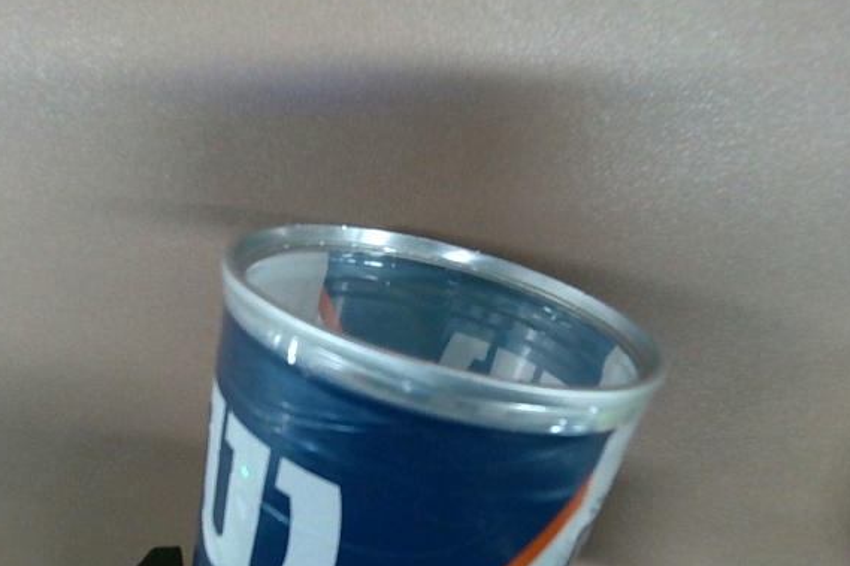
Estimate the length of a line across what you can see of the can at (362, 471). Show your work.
True size ≈ 7.5 cm
Endpoints: (206, 457), (606, 495)
Size in the image = √((606 − 206)² + (495 − 457)²) = 402 px
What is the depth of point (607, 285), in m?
0.128
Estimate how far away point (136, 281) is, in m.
0.148
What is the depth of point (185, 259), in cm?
14.3
